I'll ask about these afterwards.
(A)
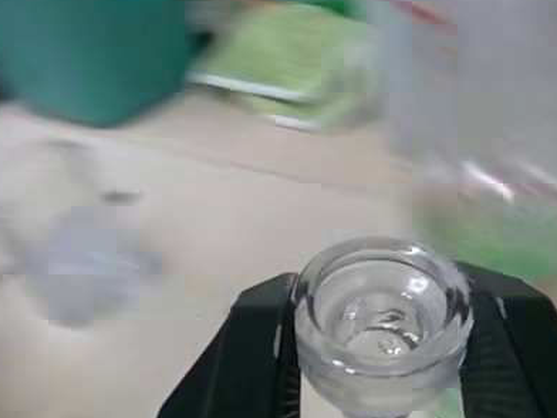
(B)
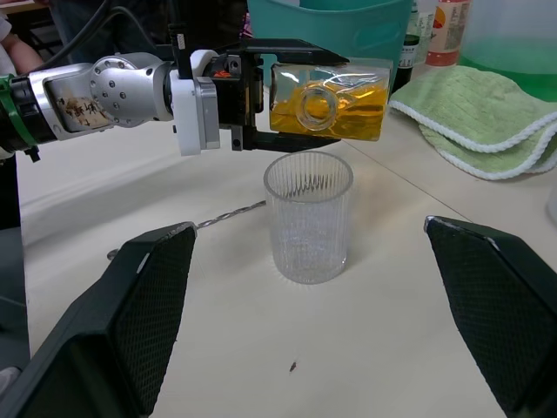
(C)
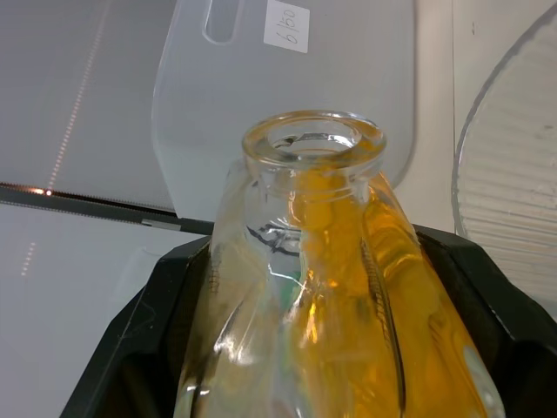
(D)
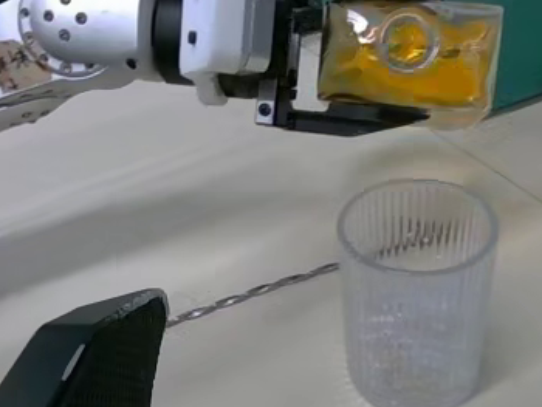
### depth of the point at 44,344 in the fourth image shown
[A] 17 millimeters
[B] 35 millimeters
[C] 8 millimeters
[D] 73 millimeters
D

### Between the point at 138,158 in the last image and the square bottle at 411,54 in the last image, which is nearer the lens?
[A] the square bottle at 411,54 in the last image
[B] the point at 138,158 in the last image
A

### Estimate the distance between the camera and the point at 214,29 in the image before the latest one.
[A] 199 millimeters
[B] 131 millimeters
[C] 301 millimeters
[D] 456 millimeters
C

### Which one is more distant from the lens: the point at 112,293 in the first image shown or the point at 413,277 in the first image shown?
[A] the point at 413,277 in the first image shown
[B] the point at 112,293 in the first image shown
B

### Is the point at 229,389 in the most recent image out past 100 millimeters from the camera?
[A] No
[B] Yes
B

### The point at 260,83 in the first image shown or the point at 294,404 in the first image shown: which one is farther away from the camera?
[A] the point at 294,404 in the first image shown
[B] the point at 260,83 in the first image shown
B

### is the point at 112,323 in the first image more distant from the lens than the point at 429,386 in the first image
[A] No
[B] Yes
B

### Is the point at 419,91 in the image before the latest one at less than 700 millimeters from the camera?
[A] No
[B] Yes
B

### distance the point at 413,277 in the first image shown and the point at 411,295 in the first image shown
3 millimeters

